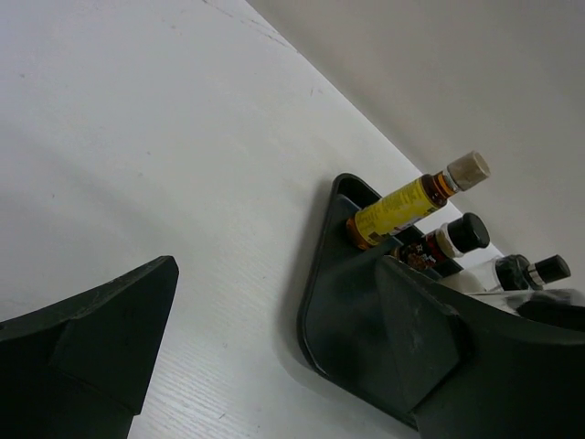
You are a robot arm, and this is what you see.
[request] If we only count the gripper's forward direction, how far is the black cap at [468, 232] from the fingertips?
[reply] approx. 0.14 metres
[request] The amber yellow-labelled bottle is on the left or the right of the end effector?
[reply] right
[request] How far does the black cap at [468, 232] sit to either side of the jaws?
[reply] 0.19 metres to the right
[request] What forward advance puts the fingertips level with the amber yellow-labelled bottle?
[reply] approx. 0.15 metres
